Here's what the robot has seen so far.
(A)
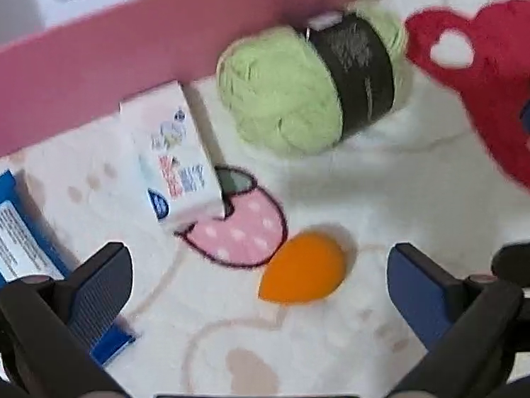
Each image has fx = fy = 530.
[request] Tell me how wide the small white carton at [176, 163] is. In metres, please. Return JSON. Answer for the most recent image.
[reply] {"estimate_m": 0.042}
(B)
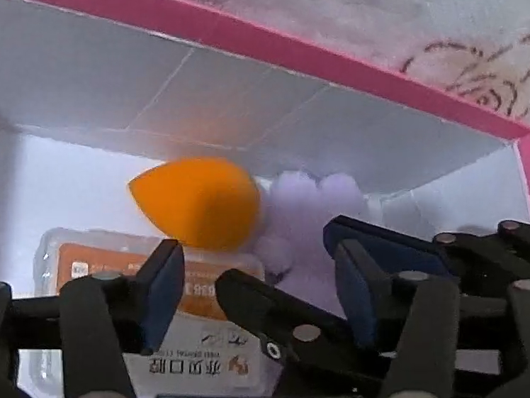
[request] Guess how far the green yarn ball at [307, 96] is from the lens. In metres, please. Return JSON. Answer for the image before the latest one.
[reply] {"estimate_m": 0.292}
